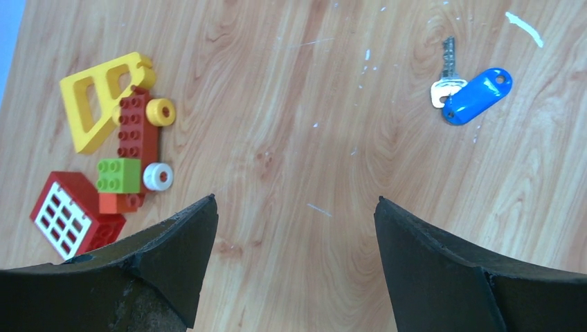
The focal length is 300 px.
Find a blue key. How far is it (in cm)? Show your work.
Location: (488, 88)
Edges: (468, 83), (486, 108)
Size in pixels = √((486 − 468)² + (108 − 83)²) = 31 px
Actual size ≈ 2.2 cm
Distance from the camera = focal length × actual size / size in pixels = 300 × 2.2 / 31 = 21.3 cm
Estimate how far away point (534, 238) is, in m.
0.196
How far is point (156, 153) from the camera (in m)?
0.304
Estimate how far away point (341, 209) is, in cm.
24.3
